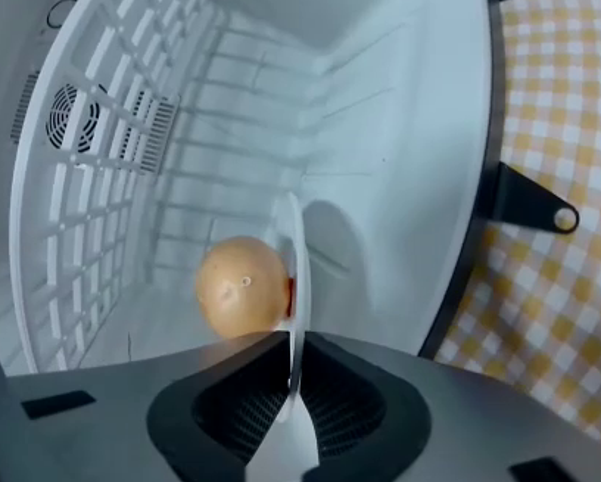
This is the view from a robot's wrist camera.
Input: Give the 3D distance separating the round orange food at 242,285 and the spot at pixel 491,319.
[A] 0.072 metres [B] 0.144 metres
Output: B
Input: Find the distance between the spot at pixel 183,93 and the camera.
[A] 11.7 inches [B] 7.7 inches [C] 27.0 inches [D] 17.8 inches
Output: B
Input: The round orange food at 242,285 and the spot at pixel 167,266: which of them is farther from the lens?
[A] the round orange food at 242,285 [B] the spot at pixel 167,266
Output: B
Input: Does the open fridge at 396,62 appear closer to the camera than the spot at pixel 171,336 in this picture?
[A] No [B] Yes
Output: B
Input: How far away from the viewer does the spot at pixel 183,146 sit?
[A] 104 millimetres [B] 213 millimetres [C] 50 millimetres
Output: B
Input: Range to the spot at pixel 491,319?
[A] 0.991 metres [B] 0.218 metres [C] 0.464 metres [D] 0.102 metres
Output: D
